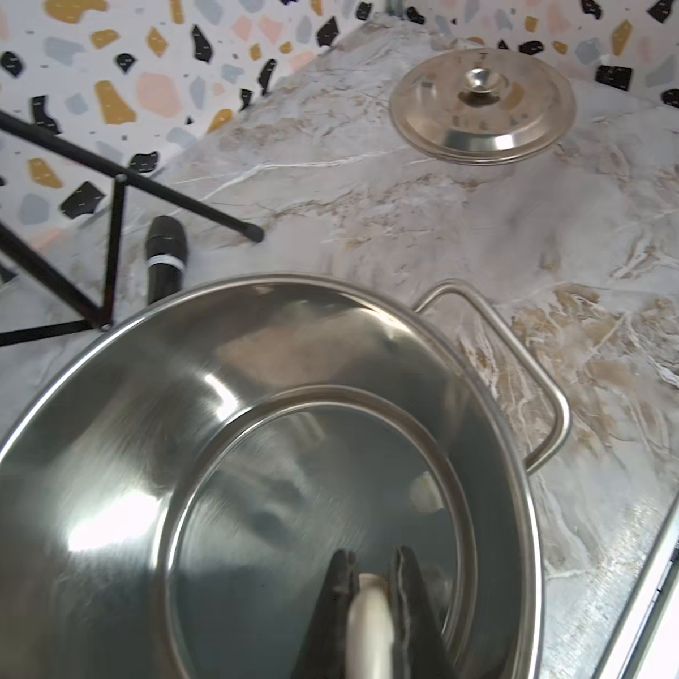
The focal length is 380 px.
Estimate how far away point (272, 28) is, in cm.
60.4
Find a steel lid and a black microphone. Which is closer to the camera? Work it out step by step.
Steel lid: at (482, 107), depth ~ 53.9 cm
Black microphone: at (165, 244), depth ~ 42.8 cm
Comparison: 42.8 < 53.9
Closer to the camera: black microphone
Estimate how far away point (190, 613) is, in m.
0.295
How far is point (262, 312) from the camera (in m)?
0.244
